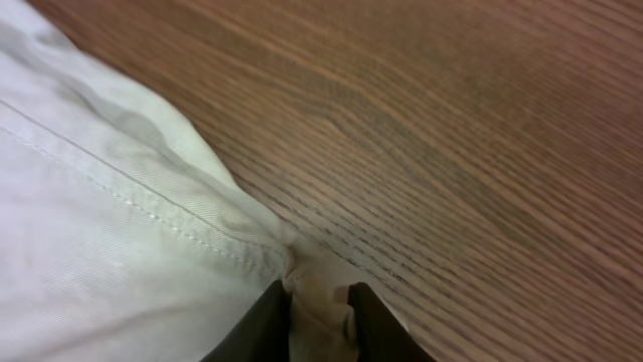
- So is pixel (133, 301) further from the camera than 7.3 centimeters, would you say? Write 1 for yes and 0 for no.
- 1
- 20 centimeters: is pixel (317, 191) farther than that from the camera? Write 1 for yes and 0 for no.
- 0
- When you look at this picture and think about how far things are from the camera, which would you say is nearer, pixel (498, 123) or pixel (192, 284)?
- pixel (192, 284)
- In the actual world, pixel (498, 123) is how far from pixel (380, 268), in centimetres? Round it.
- 9 centimeters
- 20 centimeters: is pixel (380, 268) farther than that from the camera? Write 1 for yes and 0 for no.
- 0
